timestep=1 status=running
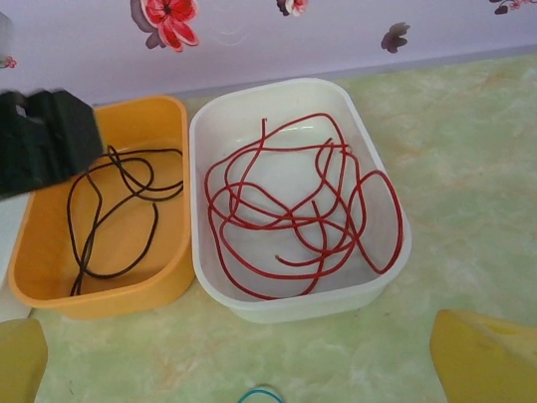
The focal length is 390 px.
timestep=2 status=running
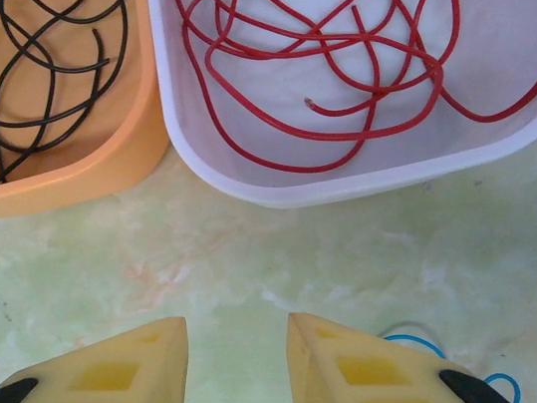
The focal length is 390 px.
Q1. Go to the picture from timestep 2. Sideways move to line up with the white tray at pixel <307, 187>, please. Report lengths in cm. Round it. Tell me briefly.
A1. For the white tray at pixel <307, 187>: 3 cm right.

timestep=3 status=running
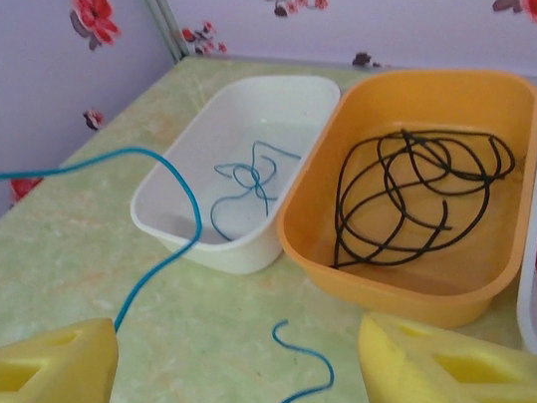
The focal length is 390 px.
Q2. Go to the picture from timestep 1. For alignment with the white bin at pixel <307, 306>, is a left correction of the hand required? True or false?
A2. false

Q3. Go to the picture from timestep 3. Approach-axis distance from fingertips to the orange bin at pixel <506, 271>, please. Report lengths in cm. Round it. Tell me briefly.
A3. 11 cm.

